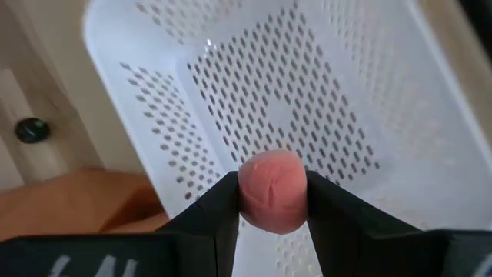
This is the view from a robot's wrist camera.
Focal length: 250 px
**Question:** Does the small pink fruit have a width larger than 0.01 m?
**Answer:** Yes

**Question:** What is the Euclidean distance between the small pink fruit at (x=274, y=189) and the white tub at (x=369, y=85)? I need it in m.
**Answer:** 0.136 m

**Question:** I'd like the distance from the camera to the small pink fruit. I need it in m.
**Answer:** 0.087 m

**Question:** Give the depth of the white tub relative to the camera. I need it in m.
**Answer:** 0.182 m

